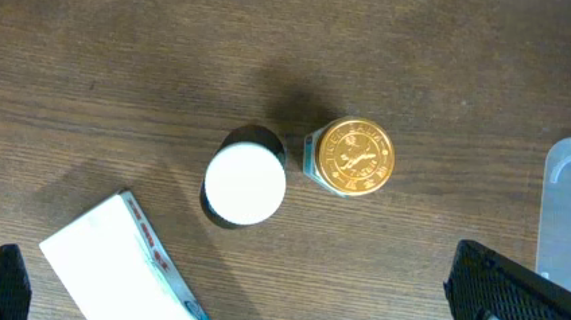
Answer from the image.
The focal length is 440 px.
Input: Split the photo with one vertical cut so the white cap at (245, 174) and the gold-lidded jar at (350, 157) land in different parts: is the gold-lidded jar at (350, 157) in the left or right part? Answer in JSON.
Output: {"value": "right"}
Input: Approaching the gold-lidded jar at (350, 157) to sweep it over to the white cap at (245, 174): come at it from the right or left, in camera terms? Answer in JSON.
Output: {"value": "right"}
